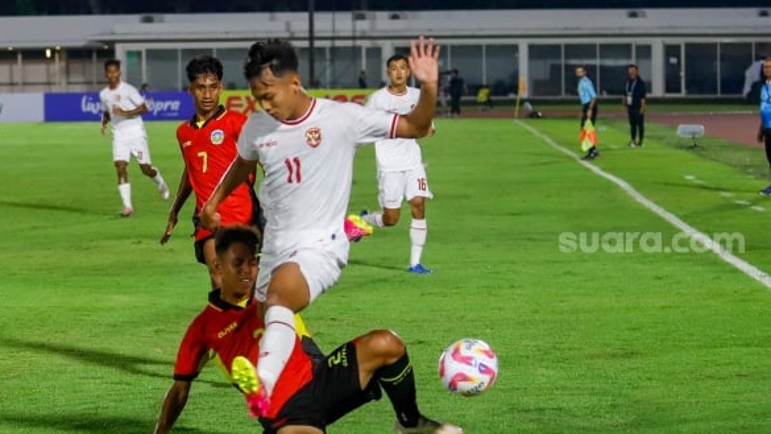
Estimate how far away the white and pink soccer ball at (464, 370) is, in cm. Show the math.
Edges: (438, 367), (498, 367)
Physical span ≈ 31.5 cm
Apparent span = 498 − 438 = 60 px
Focal length ≈ 1610 px
Depth = focal length × physical span ÷ apparent span = 1610 × 31.5 ÷ 60 = 845.2 cm
